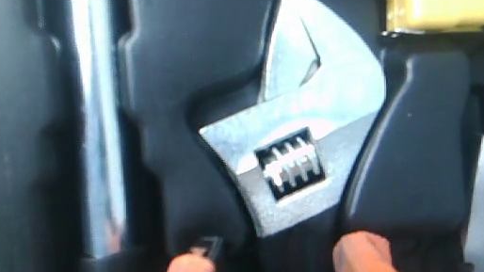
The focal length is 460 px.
[request] From the camera's spot, on which side of the adjustable wrench at pixel (296, 157) should I tell someone to look for the shiny metal bar at pixel (89, 102), left or right?
[reply] left
[request] Between saying the shiny metal bar at pixel (89, 102) is on the photo's right and saying it is on the photo's left, which is accurate, the second or the first?
[reply] the second
